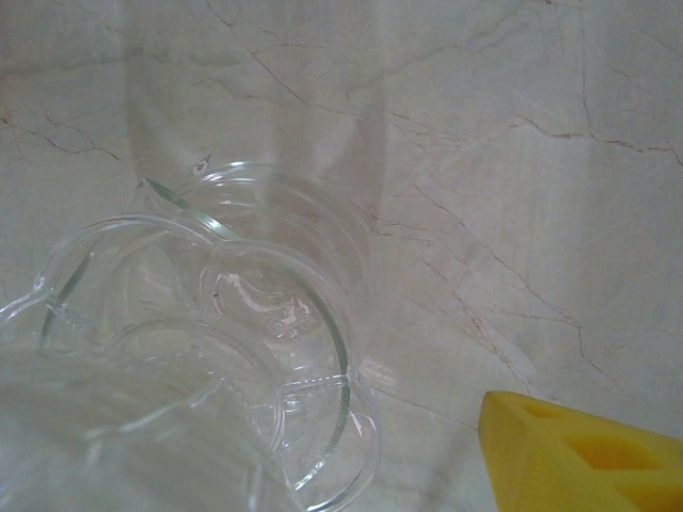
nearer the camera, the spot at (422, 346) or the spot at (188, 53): The spot at (188, 53)
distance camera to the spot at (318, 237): 19.2 centimetres
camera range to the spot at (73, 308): 19.8 centimetres
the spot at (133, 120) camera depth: 18.2 centimetres
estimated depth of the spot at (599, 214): 18.6 centimetres
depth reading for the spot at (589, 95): 17.5 centimetres
